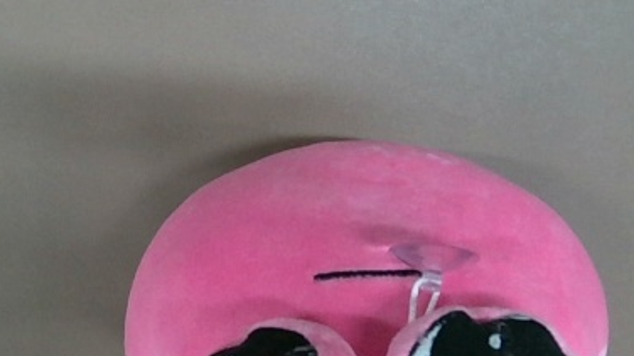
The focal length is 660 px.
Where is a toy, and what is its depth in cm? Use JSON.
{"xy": [376, 301], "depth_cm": 20.1}
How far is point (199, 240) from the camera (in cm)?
21.9
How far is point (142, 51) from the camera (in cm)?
30.1
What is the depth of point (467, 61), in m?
0.299
